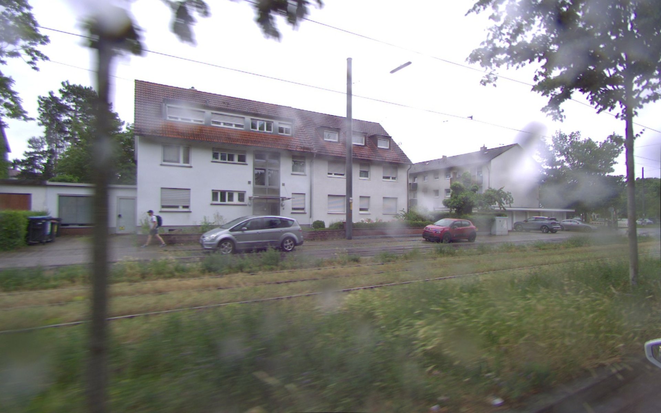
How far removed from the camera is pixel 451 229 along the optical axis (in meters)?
22.1

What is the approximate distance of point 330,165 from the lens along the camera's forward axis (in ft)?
91.5

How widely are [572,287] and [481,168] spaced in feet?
149

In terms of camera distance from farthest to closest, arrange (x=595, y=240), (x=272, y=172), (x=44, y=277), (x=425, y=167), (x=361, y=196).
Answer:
(x=425, y=167), (x=361, y=196), (x=272, y=172), (x=595, y=240), (x=44, y=277)

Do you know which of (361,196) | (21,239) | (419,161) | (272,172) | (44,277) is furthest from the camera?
(419,161)

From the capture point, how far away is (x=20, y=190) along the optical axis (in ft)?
62.8

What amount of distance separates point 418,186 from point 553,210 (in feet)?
67.6

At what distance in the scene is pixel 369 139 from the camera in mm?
31618

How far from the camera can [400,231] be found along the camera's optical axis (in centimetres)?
2495

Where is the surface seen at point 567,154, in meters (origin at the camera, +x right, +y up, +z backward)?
(33.48, 7.50, -48.42)

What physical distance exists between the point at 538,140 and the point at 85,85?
2169 inches

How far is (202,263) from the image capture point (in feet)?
31.3

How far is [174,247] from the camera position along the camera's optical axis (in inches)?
597

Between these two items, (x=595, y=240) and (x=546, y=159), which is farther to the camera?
(x=546, y=159)

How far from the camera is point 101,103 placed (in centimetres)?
197

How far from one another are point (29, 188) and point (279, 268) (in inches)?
736

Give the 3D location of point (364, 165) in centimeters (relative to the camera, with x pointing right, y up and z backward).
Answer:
(272, 368, -2964)

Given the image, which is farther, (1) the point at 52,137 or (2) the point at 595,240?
(1) the point at 52,137

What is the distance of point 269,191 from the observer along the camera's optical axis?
2506cm

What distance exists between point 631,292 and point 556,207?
146 feet

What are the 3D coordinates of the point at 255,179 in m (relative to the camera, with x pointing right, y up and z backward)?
(-6.81, 2.47, -29.65)

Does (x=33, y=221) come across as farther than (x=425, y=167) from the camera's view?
No

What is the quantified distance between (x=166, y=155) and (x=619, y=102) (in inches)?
893
